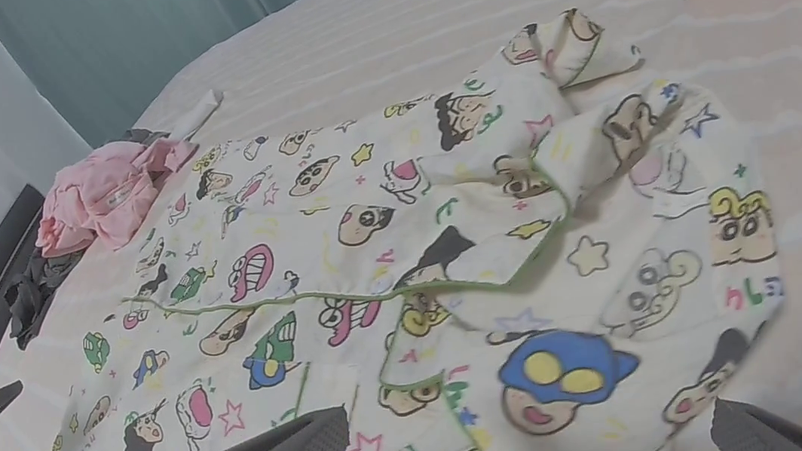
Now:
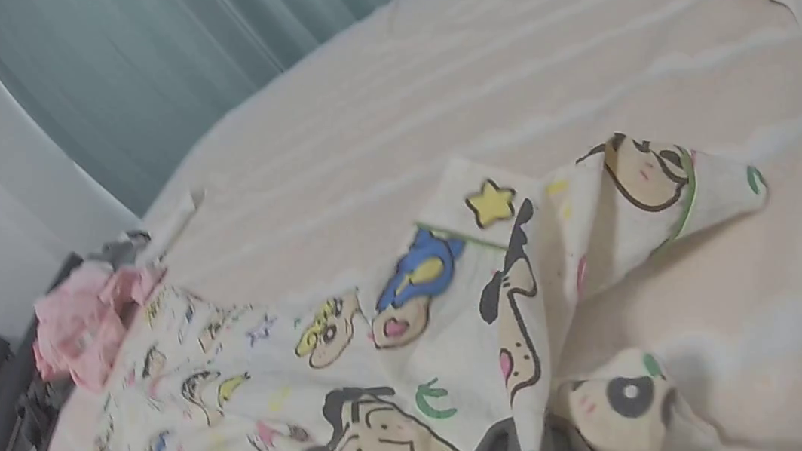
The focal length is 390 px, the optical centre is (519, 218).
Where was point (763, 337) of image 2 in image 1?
[637, 84]
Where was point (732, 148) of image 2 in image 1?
[628, 37]
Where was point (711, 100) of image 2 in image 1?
[628, 19]
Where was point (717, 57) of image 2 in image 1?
[635, 3]
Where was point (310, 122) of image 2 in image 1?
[343, 37]
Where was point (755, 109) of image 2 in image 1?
[647, 23]
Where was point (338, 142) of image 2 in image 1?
[382, 44]
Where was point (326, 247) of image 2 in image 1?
[399, 88]
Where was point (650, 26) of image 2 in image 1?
out of view
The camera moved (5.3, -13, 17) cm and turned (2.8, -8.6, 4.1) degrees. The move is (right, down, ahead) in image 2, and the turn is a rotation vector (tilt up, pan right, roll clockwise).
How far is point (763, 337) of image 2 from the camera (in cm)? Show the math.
Match in image 1: (637, 84)
Lens distortion: too large to triangulate
Estimated depth ≈ 10.0 cm
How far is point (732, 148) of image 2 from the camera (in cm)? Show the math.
Match in image 1: (628, 37)
Lens distortion: too large to triangulate
Estimated depth ≈ 14.7 cm
